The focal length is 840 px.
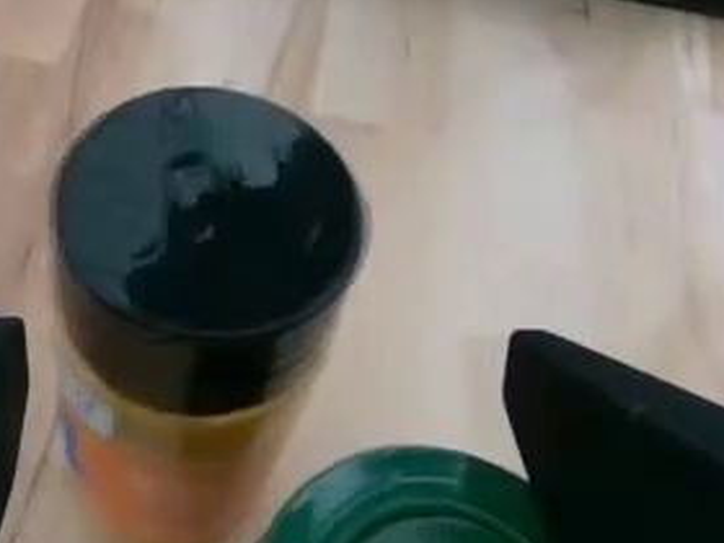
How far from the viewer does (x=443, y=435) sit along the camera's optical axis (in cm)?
22.9

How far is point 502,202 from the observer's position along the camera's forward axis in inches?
10.99

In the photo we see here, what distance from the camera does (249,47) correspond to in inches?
11.53

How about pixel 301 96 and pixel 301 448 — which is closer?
pixel 301 448

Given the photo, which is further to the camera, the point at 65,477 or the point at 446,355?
the point at 446,355

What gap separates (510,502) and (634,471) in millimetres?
18

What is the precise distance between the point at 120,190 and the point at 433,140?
7.39 inches

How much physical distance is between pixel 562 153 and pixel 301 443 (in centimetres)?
14.1

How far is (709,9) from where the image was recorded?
1.177 feet

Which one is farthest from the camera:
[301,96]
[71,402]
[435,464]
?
[301,96]

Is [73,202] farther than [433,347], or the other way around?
[433,347]

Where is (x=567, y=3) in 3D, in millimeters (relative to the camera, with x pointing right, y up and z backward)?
(79, 106, -347)

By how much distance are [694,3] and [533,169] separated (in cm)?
12.3

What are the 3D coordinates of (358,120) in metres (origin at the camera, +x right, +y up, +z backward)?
(-0.002, 0.051, -0.285)

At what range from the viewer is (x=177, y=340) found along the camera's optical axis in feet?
0.344

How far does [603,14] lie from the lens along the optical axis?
347 millimetres

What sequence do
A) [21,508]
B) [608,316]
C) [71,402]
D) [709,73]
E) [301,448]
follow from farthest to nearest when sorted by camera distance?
[709,73]
[608,316]
[301,448]
[21,508]
[71,402]

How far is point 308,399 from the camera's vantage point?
0.224 m

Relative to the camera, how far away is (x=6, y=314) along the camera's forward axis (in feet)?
0.704

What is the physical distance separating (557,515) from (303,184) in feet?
0.172

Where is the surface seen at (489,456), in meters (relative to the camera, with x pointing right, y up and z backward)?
(0.031, -0.047, -0.229)

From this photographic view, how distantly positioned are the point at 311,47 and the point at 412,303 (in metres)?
0.108

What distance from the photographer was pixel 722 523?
7.9 cm
